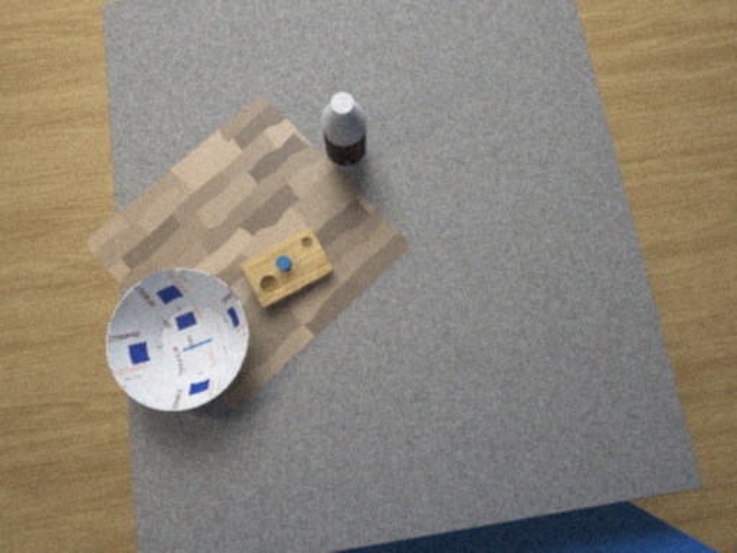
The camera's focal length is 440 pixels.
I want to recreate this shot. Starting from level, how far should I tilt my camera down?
80°.

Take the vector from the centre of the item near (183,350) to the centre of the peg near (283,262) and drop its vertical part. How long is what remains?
17.4 cm.

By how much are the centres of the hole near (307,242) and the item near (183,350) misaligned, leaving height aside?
22.1 cm.

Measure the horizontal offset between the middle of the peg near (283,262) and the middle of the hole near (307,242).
4.7 cm.

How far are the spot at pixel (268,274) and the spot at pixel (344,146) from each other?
22.0 cm.

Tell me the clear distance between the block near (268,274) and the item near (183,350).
3.9 cm.

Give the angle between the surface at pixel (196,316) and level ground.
0°.

